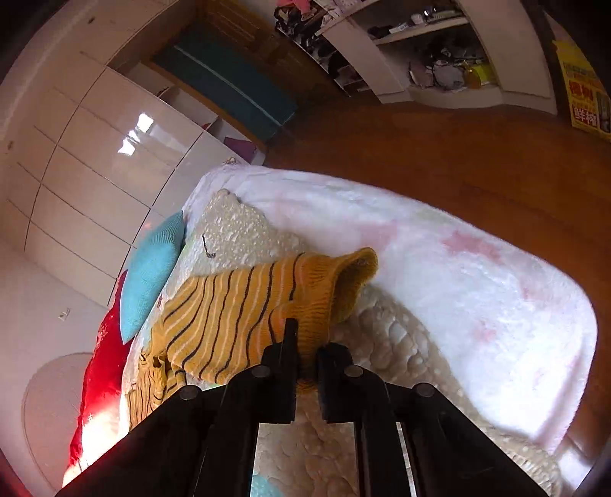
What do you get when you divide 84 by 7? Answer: Dividing 84 by 7 gives 12.
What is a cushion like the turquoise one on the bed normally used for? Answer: It is normally used to support the head or back comfortably while resting.
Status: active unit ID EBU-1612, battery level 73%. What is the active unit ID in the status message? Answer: EBU-1612
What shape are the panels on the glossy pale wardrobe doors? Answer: Rectangular
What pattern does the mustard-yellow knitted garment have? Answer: Dark and light stripes
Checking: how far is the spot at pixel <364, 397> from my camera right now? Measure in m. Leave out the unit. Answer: 0.07
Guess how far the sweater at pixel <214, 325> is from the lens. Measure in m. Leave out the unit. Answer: 0.27
